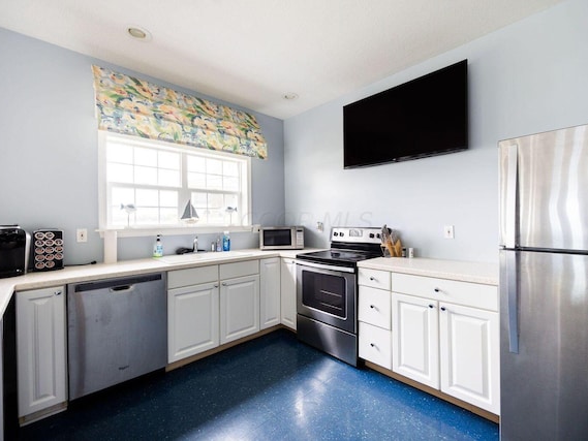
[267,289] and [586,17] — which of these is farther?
[267,289]

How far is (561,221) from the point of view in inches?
48.1

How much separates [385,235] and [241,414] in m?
1.81

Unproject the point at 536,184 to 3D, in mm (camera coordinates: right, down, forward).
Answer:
(1191, -177, 1293)

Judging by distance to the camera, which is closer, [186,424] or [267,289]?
[186,424]

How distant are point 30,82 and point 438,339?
3515mm

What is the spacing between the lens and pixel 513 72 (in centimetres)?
194

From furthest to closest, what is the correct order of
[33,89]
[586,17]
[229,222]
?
[229,222], [33,89], [586,17]

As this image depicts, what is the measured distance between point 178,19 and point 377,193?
218 centimetres

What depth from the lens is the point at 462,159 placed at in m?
2.19

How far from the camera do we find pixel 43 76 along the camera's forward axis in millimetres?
2227

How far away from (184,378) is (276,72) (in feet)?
9.11

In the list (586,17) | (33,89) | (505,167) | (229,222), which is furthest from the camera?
(229,222)

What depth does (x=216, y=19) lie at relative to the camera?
1.91 meters

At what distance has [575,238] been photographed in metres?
1.19

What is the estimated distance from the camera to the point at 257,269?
2.83m

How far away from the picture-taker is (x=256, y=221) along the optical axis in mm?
3572

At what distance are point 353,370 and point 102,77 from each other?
3217mm

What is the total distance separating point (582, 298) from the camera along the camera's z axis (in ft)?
3.85

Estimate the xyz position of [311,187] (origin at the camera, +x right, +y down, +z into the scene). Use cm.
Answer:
(23, -42, 351)

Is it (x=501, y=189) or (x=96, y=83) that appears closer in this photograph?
(x=501, y=189)

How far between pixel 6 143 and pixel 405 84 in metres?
3.15

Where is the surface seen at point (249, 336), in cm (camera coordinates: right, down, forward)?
(-45, 119, 284)
